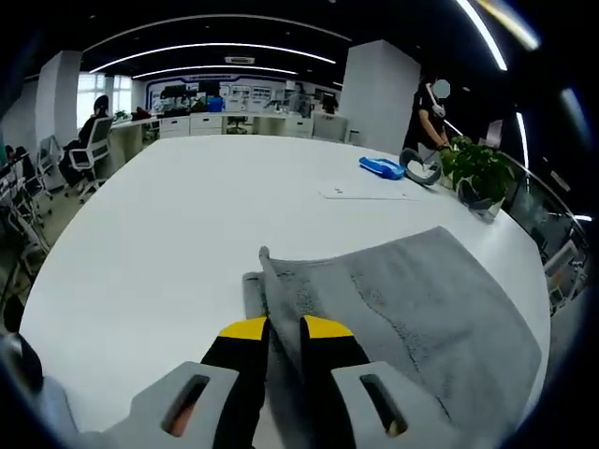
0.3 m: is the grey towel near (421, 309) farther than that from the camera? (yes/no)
no
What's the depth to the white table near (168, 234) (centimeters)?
I'd estimate 19.9 cm.
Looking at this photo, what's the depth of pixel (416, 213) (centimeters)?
Maybe 36.1 cm.
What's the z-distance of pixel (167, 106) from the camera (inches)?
Roughly 144.7 in.
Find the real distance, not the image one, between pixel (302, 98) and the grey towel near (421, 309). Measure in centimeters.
Close to 361.9 cm.
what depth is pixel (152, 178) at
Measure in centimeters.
About 32.1 cm.
